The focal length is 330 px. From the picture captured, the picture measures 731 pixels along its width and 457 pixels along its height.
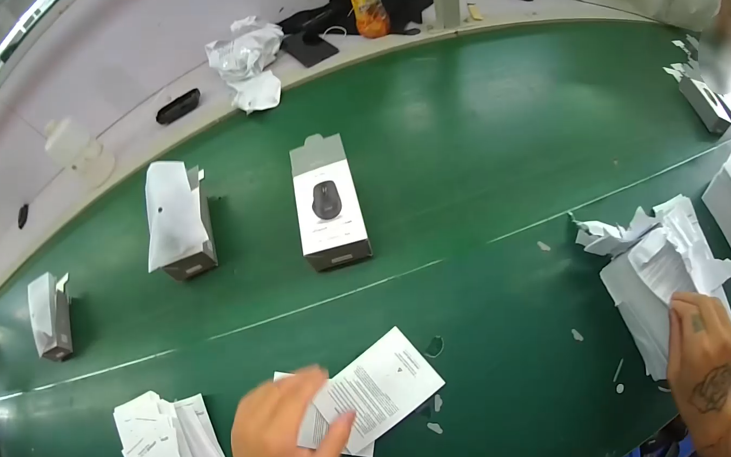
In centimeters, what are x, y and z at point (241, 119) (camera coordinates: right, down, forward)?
(-21.8, -20.2, 54.9)

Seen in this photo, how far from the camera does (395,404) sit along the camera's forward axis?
29.5 centimetres

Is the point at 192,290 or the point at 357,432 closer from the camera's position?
the point at 357,432

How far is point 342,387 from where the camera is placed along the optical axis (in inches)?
12.35

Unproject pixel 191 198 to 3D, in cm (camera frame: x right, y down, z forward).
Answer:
(-23.1, -4.6, 40.2)

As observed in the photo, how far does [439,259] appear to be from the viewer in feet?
1.20

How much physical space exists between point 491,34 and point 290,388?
2.162 feet

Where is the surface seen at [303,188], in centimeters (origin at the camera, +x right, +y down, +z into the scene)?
(-7.2, -4.8, 38.9)

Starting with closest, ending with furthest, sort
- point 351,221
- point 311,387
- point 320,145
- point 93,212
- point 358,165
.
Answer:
point 311,387 < point 351,221 < point 320,145 < point 358,165 < point 93,212

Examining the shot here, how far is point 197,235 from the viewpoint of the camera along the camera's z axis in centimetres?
37.8

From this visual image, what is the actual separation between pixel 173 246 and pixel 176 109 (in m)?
0.40

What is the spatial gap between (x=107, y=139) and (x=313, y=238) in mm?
736

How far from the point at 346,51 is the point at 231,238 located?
403 mm

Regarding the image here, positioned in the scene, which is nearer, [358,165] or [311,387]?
[311,387]

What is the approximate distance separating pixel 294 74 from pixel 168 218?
13.79 inches

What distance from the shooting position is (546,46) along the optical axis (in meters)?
0.53

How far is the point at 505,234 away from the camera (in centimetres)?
36.5

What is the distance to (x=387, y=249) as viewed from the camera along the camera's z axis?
1.261 ft

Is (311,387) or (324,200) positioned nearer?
(311,387)

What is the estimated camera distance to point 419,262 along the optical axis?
1.203 feet

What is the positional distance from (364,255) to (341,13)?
0.56 meters

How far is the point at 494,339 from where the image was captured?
30.7 cm

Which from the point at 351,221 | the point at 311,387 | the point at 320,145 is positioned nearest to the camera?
the point at 311,387
